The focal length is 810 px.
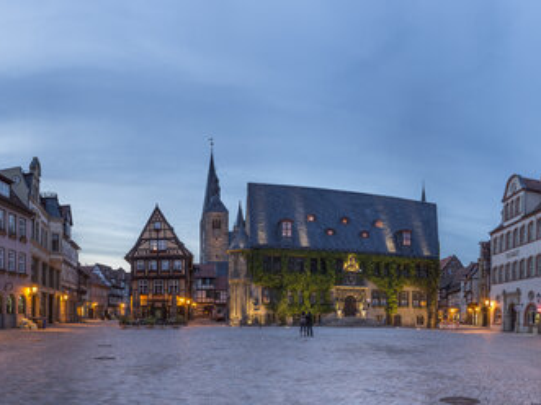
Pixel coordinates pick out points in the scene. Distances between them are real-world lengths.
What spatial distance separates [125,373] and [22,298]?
40.9m

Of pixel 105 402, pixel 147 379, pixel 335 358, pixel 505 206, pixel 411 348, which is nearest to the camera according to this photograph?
pixel 105 402

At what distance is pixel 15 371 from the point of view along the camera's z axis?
753 inches

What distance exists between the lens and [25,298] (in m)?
58.1

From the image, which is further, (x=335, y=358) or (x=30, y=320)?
(x=30, y=320)

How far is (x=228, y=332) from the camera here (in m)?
53.6

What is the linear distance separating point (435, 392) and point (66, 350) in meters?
15.9

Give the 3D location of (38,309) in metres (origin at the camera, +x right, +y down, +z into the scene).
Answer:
(-17.71, 8.18, 62.87)

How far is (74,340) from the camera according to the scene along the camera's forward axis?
35709 millimetres

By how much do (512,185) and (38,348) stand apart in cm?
4603

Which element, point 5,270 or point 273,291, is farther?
point 273,291

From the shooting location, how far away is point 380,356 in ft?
86.2

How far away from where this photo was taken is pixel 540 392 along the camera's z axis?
15478mm

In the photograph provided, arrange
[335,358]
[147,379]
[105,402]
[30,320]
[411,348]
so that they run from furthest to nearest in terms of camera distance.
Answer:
[30,320] → [411,348] → [335,358] → [147,379] → [105,402]

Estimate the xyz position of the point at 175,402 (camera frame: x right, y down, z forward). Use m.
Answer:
(-1.59, 3.38, 13.79)

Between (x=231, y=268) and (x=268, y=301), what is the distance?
566 cm

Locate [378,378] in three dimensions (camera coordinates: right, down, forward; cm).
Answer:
(246, 400, 1847)

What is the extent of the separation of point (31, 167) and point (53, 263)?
11.1 metres

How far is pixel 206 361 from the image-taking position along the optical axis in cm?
2308

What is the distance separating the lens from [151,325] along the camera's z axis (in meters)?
58.5

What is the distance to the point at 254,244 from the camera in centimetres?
7811

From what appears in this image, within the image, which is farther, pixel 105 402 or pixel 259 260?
pixel 259 260

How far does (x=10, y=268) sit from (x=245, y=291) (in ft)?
90.0
